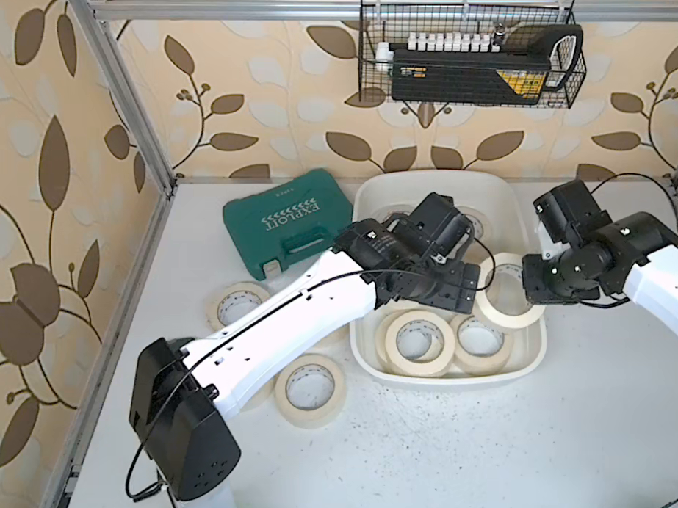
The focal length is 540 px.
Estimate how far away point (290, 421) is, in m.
0.884
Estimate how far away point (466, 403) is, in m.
0.908
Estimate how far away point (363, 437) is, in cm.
87.4
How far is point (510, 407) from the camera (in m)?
0.904
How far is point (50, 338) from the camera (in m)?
0.869
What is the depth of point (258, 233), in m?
1.092
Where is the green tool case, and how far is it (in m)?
(274, 227), 1.085 m
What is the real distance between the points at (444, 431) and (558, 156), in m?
0.664
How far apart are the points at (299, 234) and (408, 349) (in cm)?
32.1
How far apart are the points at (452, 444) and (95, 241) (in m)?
0.735
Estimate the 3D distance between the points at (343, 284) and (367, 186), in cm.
60.7
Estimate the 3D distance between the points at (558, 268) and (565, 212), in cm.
8.1
